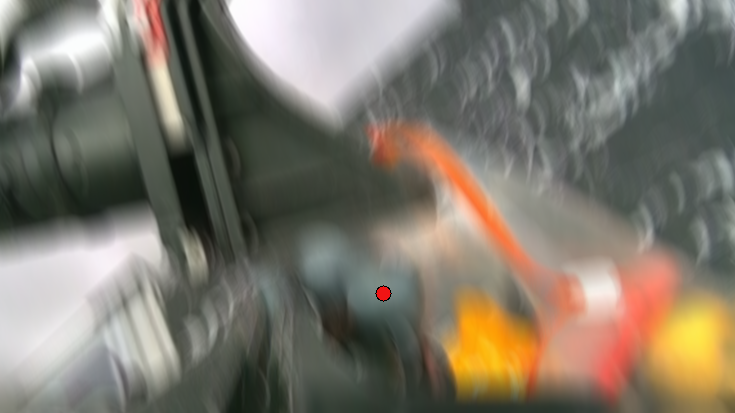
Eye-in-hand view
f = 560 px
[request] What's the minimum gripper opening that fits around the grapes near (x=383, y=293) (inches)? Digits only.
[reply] 0.9
